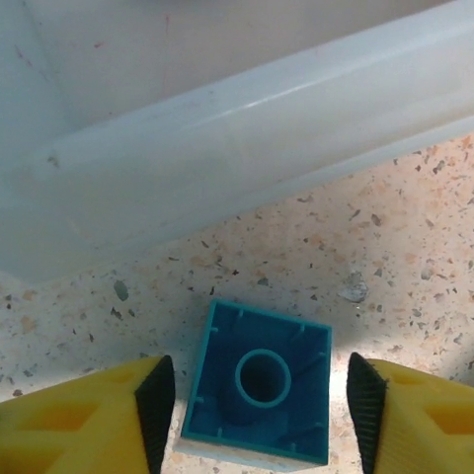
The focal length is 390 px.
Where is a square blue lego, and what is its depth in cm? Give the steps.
Location: (247, 355)
Opposite edges: (198, 368), (328, 393)
Size in pixels = √((328 - 198)² + (393 - 368)²) = 132 px
Actual size ≈ 3.4 cm
Distance from the camera = focal length · actual size / size in pixels = 390 · 3.4 / 132 = 10.0 cm
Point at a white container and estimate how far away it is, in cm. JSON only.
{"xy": [111, 125], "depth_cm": 5.4}
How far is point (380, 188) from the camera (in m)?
0.104
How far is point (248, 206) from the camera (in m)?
0.102
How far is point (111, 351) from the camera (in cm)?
10.5
